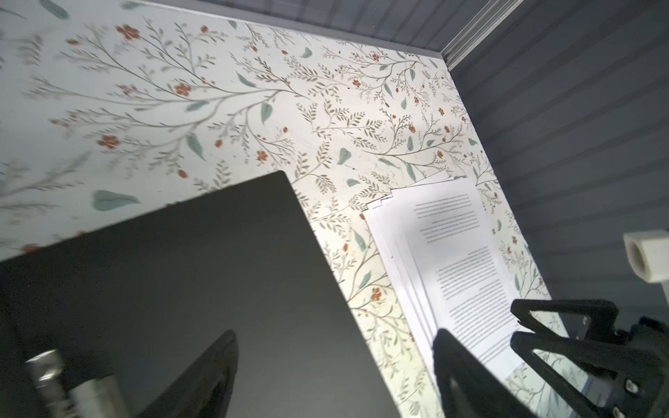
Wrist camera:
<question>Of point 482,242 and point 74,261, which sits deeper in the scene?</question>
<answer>Point 482,242</answer>
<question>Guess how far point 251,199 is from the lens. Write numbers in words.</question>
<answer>Twenty-six centimetres</answer>
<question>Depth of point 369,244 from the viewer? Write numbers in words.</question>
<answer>Thirty-two centimetres</answer>
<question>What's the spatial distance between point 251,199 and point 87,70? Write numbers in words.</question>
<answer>Nineteen centimetres</answer>
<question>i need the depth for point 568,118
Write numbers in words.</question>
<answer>Forty-six centimetres</answer>
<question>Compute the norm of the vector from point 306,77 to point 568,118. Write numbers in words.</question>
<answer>Fifty-one centimetres</answer>
